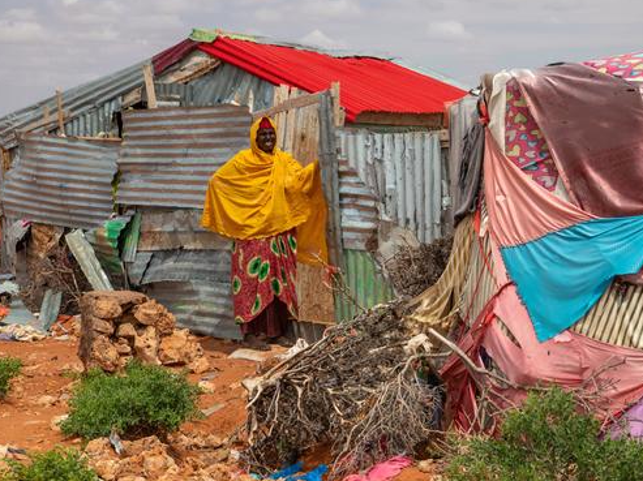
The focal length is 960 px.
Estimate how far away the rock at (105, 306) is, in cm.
839.8
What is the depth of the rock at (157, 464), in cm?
582.4
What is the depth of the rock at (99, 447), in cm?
603.1
